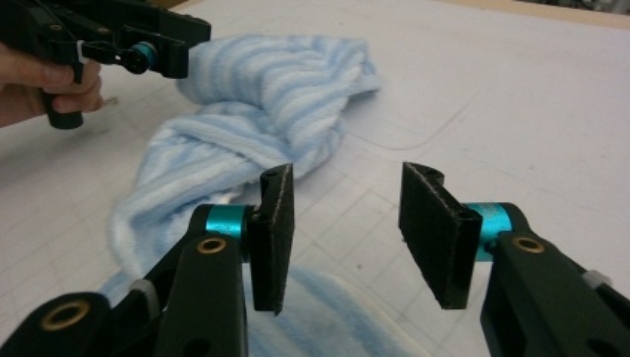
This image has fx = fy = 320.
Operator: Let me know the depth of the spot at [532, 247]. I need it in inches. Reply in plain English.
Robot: The camera is separated from the spot at [532, 247] by 2.6 in.
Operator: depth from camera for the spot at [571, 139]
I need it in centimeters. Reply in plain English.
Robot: In this image, the depth of the spot at [571, 139] is roughly 19.8 cm.
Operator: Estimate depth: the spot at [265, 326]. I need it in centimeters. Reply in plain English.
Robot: In camera coordinates, the spot at [265, 326] has a depth of 15.3 cm.
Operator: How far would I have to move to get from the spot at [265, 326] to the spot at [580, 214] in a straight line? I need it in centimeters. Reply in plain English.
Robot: The Euclidean distance from the spot at [265, 326] to the spot at [580, 214] measures 16.8 cm.
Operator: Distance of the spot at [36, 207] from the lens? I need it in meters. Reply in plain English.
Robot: The distance between the lens and the spot at [36, 207] is 0.238 m.
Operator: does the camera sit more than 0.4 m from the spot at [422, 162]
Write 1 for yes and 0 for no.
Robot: 0
